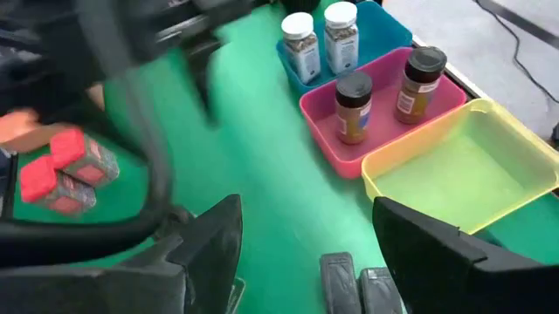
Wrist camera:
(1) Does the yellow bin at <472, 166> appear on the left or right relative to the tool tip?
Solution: right
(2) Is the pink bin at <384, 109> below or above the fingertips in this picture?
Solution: above
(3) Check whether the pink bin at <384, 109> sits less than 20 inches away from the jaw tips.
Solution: yes
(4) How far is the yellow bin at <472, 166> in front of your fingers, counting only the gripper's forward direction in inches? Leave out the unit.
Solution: 9.9
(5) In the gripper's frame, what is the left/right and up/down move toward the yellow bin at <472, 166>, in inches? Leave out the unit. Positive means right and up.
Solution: 9.4, -3.3
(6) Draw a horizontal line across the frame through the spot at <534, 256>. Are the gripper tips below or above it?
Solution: above
